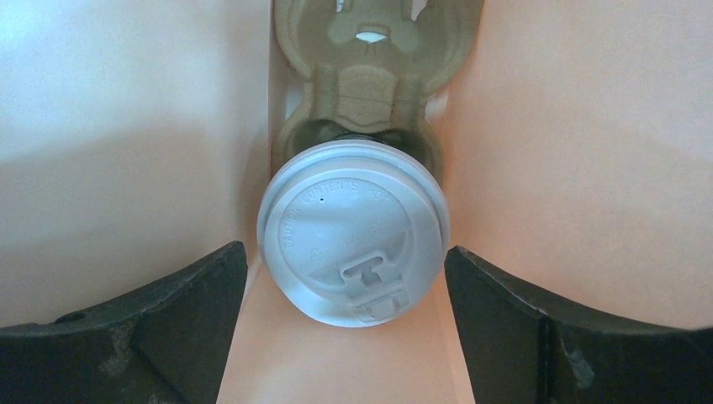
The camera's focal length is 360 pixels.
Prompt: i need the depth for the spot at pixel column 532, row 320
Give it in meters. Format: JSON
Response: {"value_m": 0.078}

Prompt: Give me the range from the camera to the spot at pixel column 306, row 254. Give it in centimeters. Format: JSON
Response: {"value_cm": 15.3}

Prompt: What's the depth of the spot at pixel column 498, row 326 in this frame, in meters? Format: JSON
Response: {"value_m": 0.096}

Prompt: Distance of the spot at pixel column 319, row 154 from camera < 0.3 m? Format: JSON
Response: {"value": true}

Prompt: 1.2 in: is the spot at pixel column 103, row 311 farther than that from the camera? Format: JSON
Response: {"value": true}

